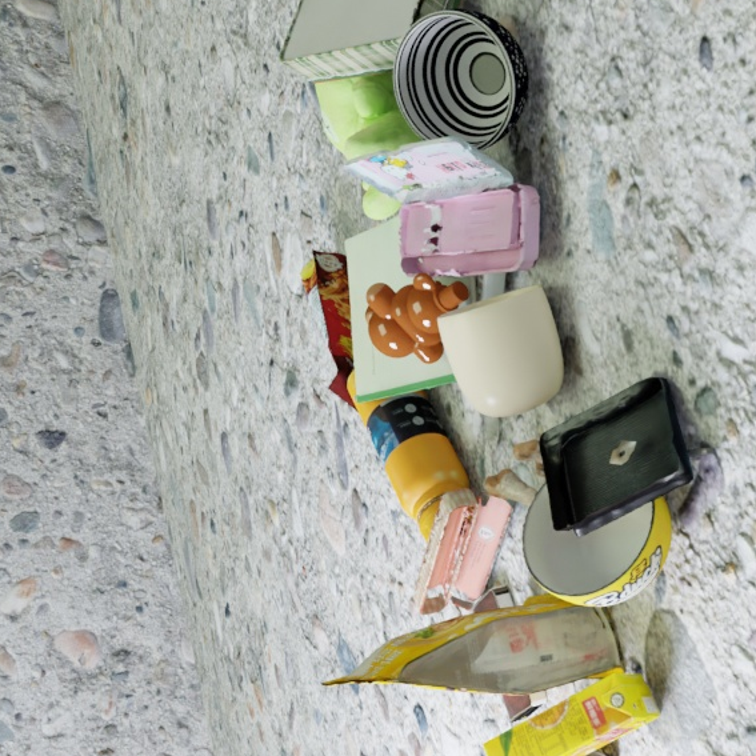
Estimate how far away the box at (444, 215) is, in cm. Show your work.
Endpoints: (347, 166), (537, 256)
Actual size ≈ 18.7 cm
Apparent size = sqrt((537 - 347)^2 + (256 - 166)^2) = 210 px
Focal length ≈ 1220 px
Depth = focal length * actual size / apparent size = 1220 * 18.7 / 210 = 108.6 cm
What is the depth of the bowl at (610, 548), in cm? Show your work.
Endpoints: (522, 542), (671, 542)
Actual size ≈ 11.5 cm
Apparent size = 671 - 522 = 149 px
Depth = focal length * actual size / apparent size = 1220 * 11.5 / 149 = 94.2 cm
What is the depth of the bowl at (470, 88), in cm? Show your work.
Endpoints: (475, 12), (476, 147)
Actual size ≈ 11.6 cm
Apparent size = sqrt((476 - 475)^2 + (147 - 12)^2) = 135 px
Depth = focal length * actual size / apparent size = 1220 * 11.6 / 135 = 104.8 cm
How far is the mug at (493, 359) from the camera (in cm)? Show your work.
Endpoints: (484, 298), (520, 414)
Actual size ≈ 10.5 cm
Apparent size = sqrt((520 - 484)^2 + (414 - 298)^2) = 121 px
Depth = focal length * actual size / apparent size = 1220 * 10.5 / 121 = 105.9 cm
